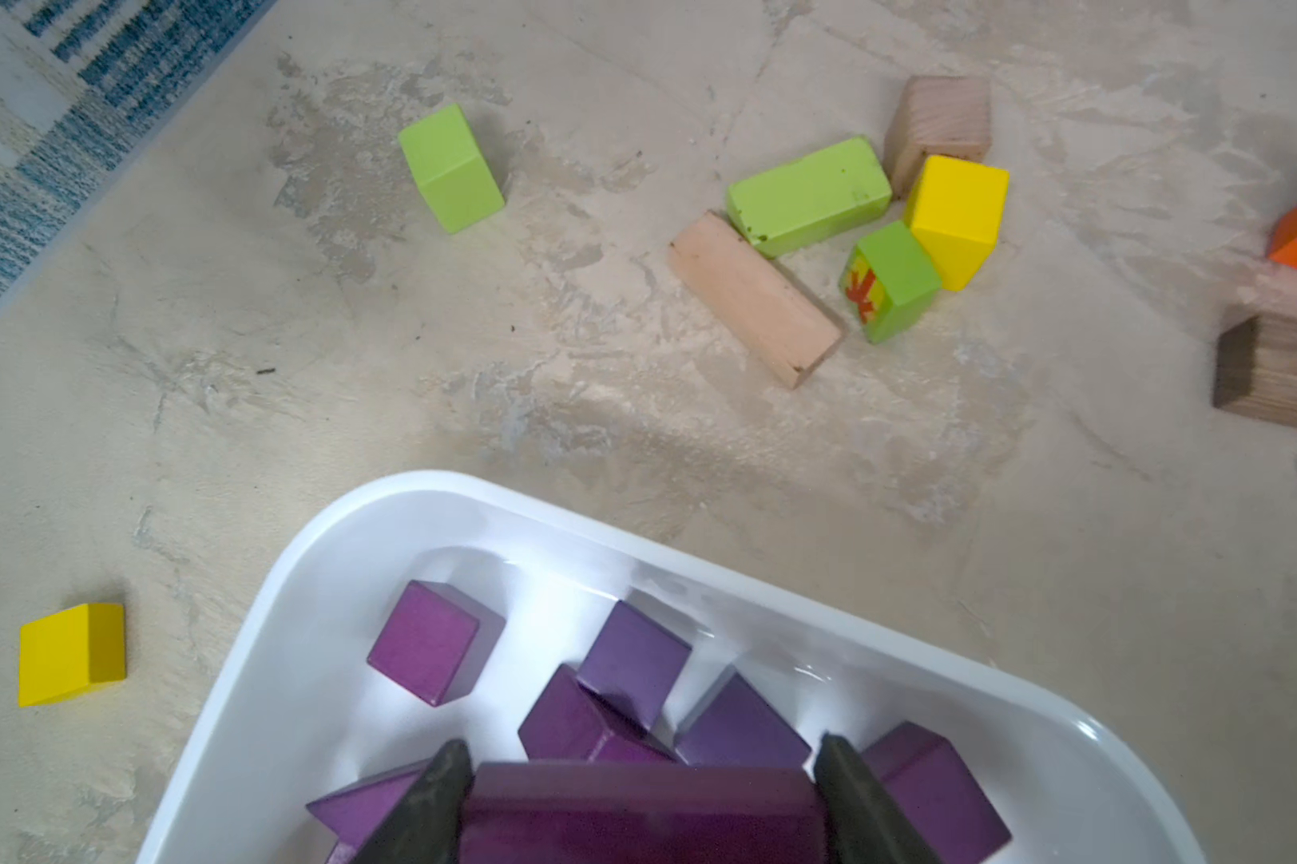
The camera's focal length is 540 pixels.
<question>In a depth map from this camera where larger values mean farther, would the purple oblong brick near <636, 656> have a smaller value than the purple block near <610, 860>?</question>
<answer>no</answer>
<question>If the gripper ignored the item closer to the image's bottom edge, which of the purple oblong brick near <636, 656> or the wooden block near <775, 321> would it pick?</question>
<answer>the wooden block</answer>
